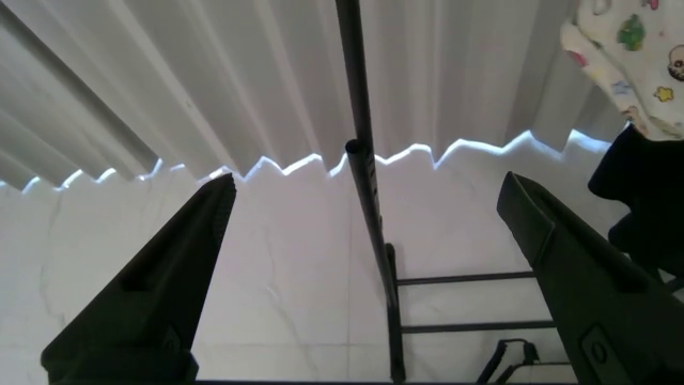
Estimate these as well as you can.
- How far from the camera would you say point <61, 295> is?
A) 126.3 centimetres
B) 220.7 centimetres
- A) 126.3 centimetres
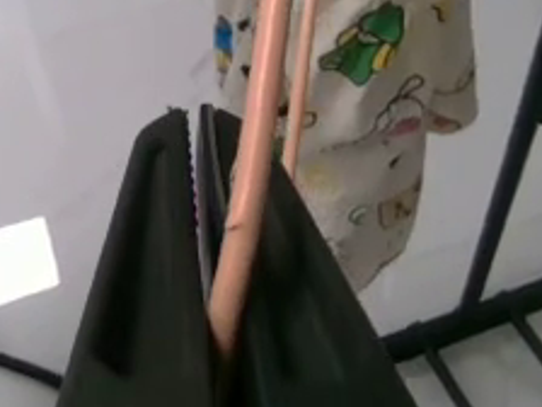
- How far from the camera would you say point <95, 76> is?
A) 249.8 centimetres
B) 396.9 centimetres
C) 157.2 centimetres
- C) 157.2 centimetres
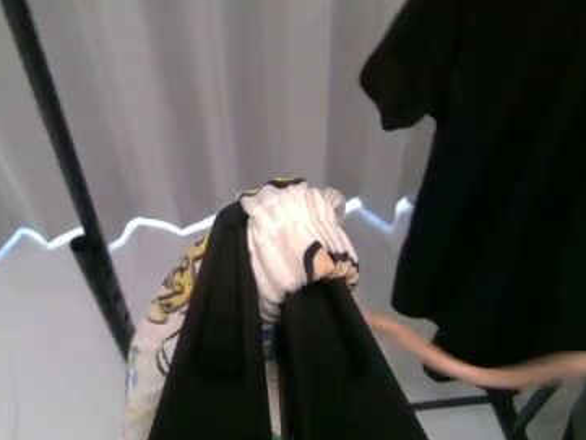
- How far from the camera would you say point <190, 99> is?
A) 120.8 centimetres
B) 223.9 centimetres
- A) 120.8 centimetres
